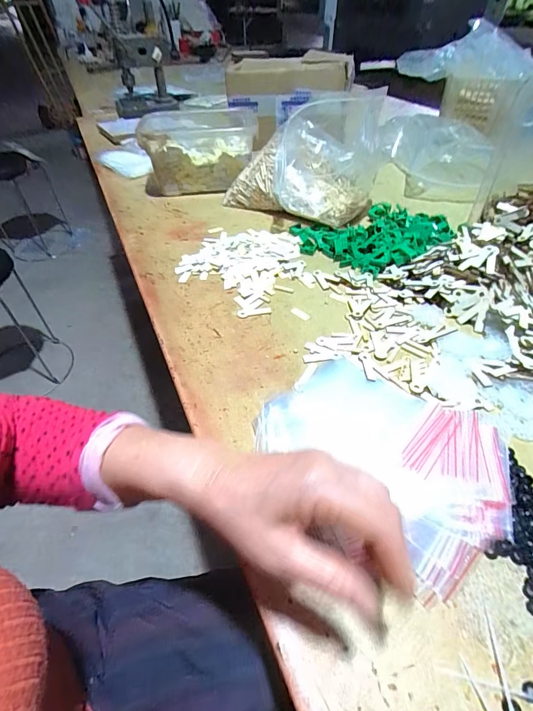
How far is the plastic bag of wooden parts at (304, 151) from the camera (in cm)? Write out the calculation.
Endpoints: (227, 190), (373, 189)
Physical span ≈ 28.0 cm
Apparent span = √((373 − 227)² + (190 − 189)²) = 146 px
Focal length ≈ 350 px
Depth = focal length × physical span / apparent span = 350 × 28.0 / 146 = 67.1 cm
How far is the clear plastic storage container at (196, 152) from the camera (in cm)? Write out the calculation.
Endpoints: (135, 135), (256, 135)
Physical span ≈ 26.2 cm
Apparent span = 256 − 135 = 121 px
Depth = focal length × physical span / apparent span = 350 × 26.2 / 121 = 75.8 cm
